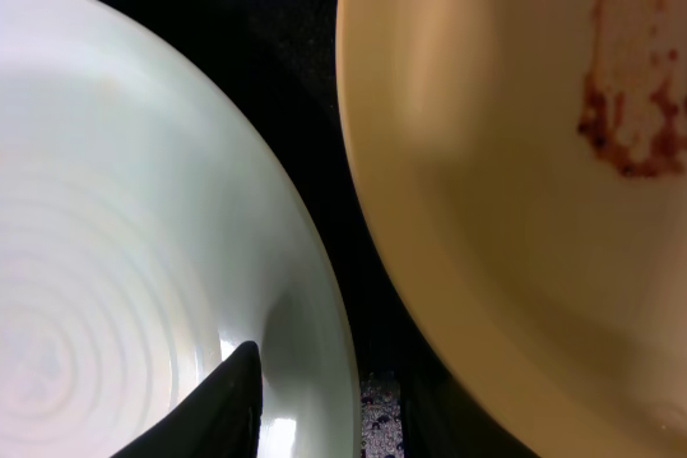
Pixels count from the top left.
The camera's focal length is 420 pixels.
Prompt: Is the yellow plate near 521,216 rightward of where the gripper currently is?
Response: Yep.

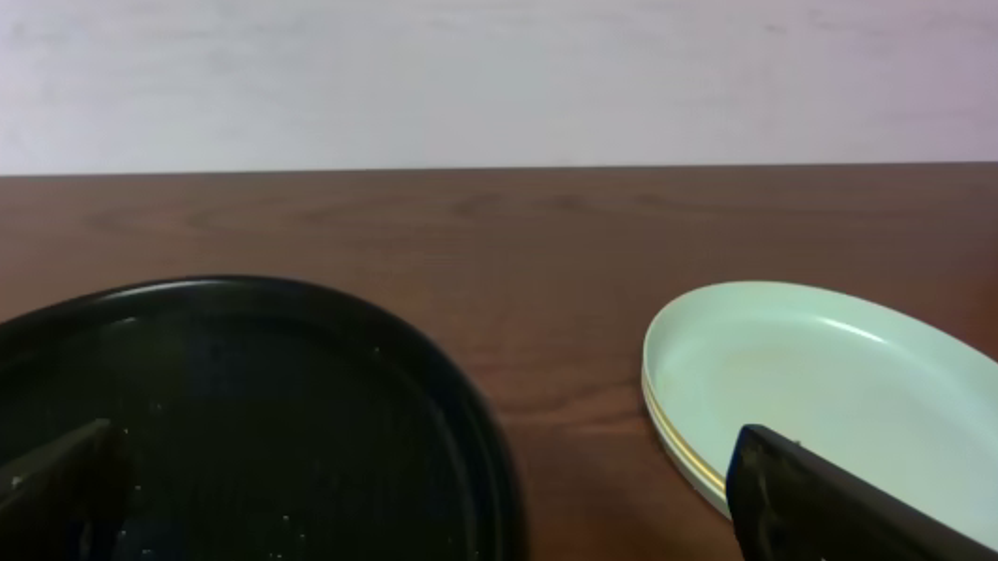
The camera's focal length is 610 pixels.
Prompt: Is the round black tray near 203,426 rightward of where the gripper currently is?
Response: Nope.

